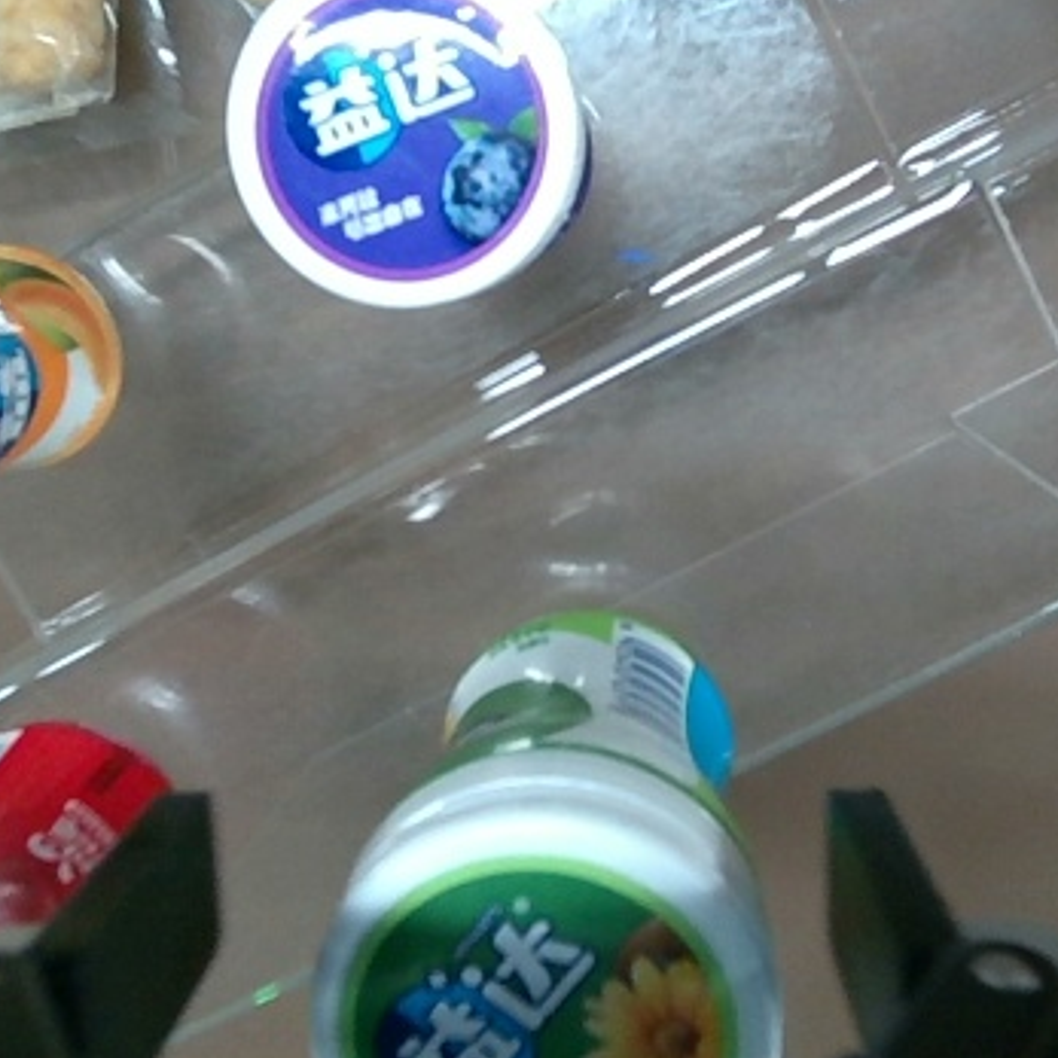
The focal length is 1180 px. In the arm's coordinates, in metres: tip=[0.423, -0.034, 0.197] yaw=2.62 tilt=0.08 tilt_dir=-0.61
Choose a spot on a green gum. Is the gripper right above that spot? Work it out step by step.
Green gum: pixel (547, 961)
Spot straight below the gripper: (531, 813)
Offset right in the picture ≈ 0.006 m
Offset up in the picture ≈ -0.005 m
Picture right, in the arm's axes = (cos(yaw), sin(yaw)) = (cos(2.62), sin(2.62)) = (-0.867, 0.498)
Picture up, in the arm's axes = (-sin(yaw), cos(yaw)) = (-0.498, -0.867)
Move = offset right × picture right + offset up × picture up = 0.006 × (-0.867, 0.498) + (-0.005) × (-0.498, -0.867) = (-0.003, 0.007) m
Goal = tip + move = (0.423, -0.034) + (-0.003, 0.007) = (0.420, -0.027) m
Distance to move = √((-0.003)² + 0.007²) = 0.008 m
Lined up (within 0.02 m)? 0.008 < 0.02, so yes
